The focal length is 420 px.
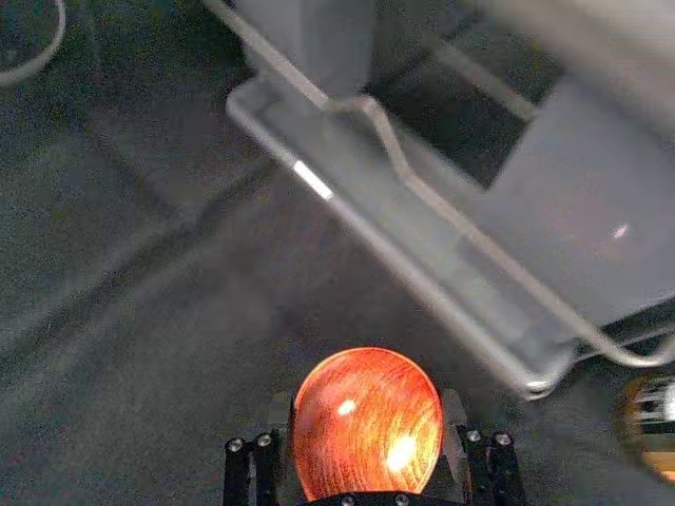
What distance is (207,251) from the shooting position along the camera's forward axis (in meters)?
0.231

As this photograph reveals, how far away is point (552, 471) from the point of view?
192mm

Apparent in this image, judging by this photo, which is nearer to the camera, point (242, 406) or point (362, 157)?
point (242, 406)

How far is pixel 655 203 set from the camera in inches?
3.87

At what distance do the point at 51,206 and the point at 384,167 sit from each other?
7.73 inches

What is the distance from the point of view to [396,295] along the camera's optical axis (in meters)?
0.220

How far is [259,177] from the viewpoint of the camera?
0.248 meters

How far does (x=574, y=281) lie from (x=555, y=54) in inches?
3.11

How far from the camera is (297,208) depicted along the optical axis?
240 mm

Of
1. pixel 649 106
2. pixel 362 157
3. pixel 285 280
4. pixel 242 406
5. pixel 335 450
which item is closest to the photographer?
pixel 649 106

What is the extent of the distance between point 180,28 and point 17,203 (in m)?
0.161

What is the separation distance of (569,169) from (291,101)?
0.188m

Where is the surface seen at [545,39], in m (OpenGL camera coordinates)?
(0.044, 0.045, -0.086)

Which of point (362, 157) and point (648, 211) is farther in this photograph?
point (362, 157)

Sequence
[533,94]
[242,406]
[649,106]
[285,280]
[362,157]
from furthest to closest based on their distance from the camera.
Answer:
[533,94], [362,157], [285,280], [242,406], [649,106]

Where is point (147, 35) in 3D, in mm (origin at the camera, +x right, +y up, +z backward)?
(-135, 156, -292)

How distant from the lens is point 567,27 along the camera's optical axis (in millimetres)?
81

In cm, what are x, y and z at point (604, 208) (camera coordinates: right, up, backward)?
(7.2, 1.2, -11.1)

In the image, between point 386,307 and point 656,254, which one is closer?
point 656,254

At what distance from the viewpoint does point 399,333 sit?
0.214 m

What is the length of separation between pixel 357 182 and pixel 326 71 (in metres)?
0.066

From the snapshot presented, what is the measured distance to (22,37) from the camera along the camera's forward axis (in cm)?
28.9

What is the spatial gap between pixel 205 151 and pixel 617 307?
0.226 metres
